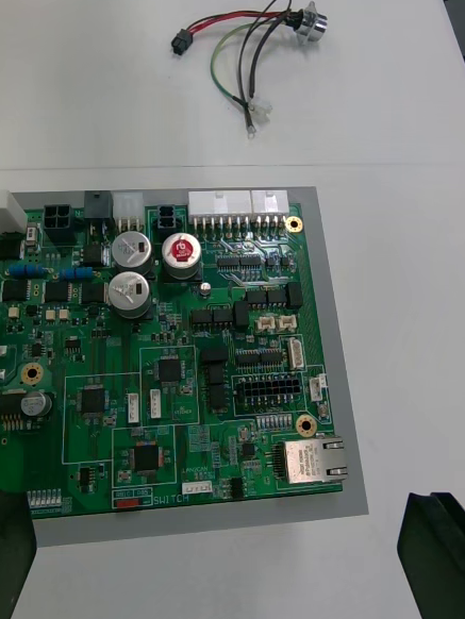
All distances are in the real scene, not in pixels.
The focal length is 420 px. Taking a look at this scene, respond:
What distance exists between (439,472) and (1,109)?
50.1 cm

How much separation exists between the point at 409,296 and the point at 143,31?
1.286 feet

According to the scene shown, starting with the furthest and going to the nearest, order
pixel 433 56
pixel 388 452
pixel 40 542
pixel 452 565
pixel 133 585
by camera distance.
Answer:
pixel 433 56 → pixel 388 452 → pixel 133 585 → pixel 40 542 → pixel 452 565

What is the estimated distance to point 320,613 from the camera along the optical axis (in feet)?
0.940

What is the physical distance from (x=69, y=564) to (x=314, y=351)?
230 millimetres

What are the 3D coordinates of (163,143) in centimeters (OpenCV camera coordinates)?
(-6.6, -16.0, 39.7)

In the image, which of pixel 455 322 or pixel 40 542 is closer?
pixel 40 542

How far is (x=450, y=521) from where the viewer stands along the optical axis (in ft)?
0.286

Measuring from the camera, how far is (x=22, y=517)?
0.311 feet

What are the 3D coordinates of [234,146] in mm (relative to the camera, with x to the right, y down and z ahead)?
(2, -159, 403)

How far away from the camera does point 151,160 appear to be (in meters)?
0.389

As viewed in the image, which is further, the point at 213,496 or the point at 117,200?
the point at 117,200

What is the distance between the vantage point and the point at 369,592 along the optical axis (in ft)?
0.959

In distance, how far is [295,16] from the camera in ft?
1.447

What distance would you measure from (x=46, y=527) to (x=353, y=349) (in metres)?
0.257

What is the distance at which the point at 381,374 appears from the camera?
0.341 meters

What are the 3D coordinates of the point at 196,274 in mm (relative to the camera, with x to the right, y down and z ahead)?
(-17, -17, 201)

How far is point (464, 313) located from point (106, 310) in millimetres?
313

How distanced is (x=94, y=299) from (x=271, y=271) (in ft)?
0.281

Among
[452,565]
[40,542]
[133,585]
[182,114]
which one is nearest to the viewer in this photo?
[452,565]

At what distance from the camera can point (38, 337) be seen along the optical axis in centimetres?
18.6

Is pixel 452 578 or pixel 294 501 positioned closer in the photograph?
pixel 452 578

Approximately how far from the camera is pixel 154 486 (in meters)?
0.173
